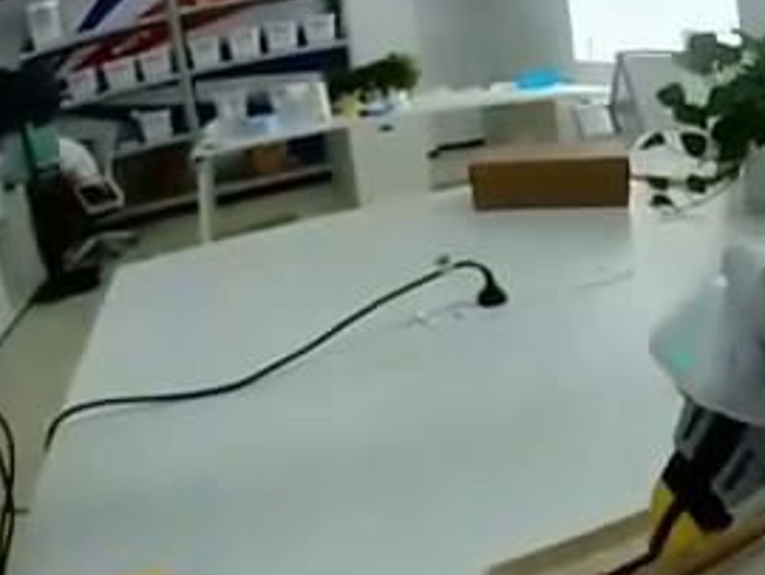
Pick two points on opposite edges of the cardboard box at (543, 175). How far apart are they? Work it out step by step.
True size: about 29.9 cm
Opposite edges: (468, 175), (627, 175)
Size in the image = 627 - 468 = 159 px
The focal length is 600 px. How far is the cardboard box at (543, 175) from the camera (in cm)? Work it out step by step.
Depth = focal length * true size / size in the image = 600 * 29.9 / 159 = 112.8 cm
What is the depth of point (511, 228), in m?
1.00
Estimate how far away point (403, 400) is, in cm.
56.1
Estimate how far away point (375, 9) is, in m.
5.04
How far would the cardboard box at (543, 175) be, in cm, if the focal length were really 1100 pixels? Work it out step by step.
Depth = focal length * true size / size in the image = 1100 * 29.9 / 159 = 206.9 cm
